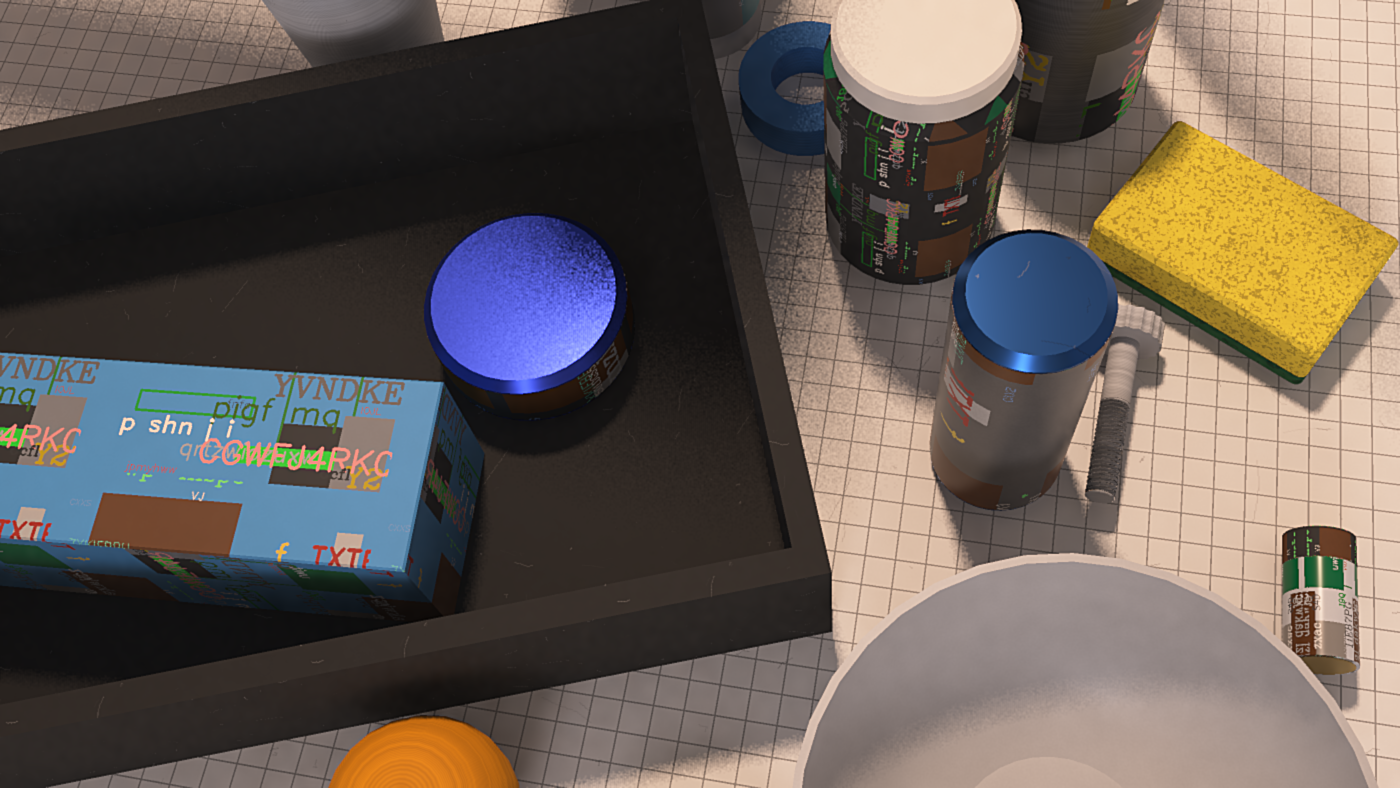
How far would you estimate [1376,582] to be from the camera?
0.55 metres

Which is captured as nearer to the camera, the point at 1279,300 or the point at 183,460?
the point at 183,460

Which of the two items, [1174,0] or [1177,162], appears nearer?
[1177,162]

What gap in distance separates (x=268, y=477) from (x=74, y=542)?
7.3cm

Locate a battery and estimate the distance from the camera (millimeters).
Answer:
(1321,598), 519 millimeters

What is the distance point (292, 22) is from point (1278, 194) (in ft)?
1.38

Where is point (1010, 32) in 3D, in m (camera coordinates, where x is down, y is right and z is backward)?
(-0.128, 0.110, -0.508)

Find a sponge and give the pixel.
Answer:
(1239, 250)

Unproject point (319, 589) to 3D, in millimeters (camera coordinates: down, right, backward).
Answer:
(74, -143, -539)

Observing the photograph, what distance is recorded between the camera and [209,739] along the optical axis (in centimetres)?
53.7

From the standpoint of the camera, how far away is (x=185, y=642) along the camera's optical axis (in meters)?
0.57

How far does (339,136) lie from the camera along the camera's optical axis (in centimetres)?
62.6

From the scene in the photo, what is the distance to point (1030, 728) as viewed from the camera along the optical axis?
52.7 centimetres

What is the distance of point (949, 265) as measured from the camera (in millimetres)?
601

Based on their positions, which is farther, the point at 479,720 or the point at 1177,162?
the point at 1177,162

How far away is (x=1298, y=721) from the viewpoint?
47.6 centimetres

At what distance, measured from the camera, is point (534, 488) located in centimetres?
58.9

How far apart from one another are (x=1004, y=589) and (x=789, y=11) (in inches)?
12.56
